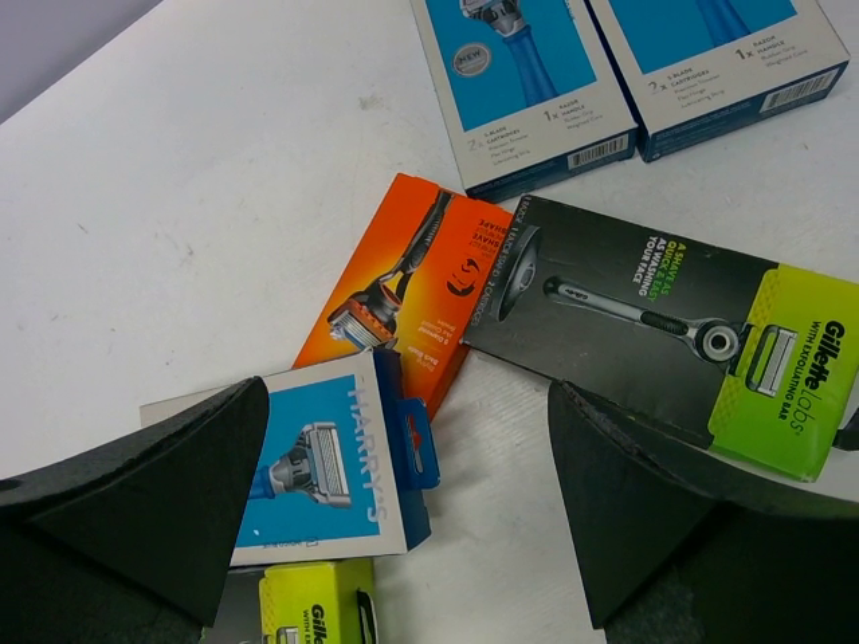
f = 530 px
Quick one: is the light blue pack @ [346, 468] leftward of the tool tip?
yep

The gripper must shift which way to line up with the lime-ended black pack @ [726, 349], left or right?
right

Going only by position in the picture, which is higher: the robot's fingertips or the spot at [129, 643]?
the robot's fingertips

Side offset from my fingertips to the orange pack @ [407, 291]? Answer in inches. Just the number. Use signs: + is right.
-0.4

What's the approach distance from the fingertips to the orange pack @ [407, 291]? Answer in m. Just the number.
0.157

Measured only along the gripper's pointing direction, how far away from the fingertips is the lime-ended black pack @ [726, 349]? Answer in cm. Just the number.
7.6

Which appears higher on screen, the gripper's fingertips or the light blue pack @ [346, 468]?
the gripper's fingertips

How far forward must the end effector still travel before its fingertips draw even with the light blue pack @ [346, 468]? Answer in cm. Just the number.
4.6

